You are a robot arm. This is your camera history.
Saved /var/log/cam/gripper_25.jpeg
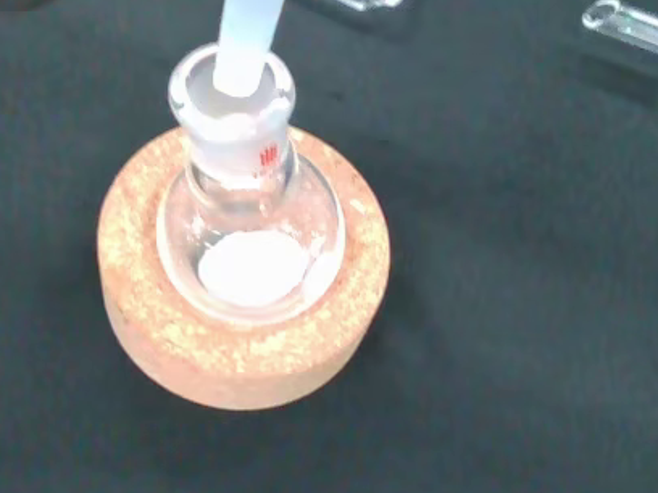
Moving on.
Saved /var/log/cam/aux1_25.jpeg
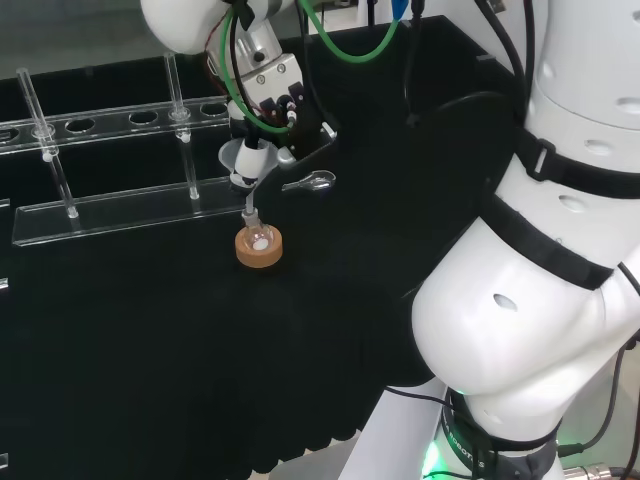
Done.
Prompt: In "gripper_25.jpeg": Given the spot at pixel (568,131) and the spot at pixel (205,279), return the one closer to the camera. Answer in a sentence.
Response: Between the spot at pixel (568,131) and the spot at pixel (205,279), the one that comes first in depth is the spot at pixel (205,279).

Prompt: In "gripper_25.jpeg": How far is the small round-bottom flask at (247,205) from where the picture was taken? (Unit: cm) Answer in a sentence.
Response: The distance between the lens and the small round-bottom flask at (247,205) is 24.7 cm.

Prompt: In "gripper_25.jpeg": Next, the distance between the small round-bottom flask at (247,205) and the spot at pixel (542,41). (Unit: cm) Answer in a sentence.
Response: The estimated distance from the spot at pixel (542,41) to the small round-bottom flask at (247,205) is 16.0 cm.

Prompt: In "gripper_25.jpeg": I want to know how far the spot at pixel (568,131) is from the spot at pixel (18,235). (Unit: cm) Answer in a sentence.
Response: distance from the spot at pixel (568,131) to the spot at pixel (18,235) is roughly 18.3 cm

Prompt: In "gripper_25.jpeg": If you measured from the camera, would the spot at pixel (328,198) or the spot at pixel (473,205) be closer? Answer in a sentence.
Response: Of the spot at pixel (328,198) and the spot at pixel (473,205), the shallower in depth is the spot at pixel (328,198).

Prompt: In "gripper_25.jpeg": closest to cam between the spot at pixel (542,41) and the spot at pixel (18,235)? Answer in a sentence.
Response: Between the spot at pixel (542,41) and the spot at pixel (18,235), the one closer to the camera is the spot at pixel (18,235).

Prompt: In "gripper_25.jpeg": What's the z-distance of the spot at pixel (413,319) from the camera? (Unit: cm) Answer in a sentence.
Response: The camera sees the spot at pixel (413,319) at a depth of 30.1 cm.

